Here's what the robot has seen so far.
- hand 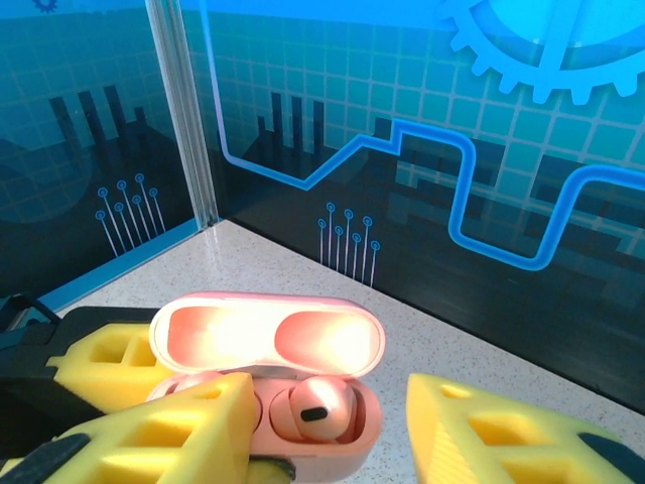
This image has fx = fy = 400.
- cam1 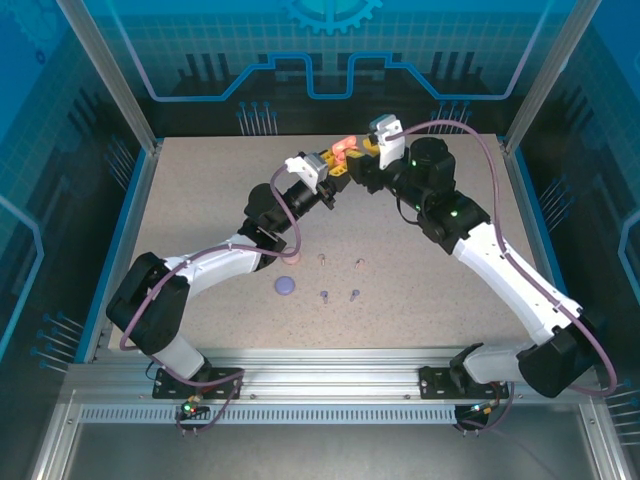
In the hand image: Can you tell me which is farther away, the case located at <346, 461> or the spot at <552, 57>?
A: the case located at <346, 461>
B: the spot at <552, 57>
B
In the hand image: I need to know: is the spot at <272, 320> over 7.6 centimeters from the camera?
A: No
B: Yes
B
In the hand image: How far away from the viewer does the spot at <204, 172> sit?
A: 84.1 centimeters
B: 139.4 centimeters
A
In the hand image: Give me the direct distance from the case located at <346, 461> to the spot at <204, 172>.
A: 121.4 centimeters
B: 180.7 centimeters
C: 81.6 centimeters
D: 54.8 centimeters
C
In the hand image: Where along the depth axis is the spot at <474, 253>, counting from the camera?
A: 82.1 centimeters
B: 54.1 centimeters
B
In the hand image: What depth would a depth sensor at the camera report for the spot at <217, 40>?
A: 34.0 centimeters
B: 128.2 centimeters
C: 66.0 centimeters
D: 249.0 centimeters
C
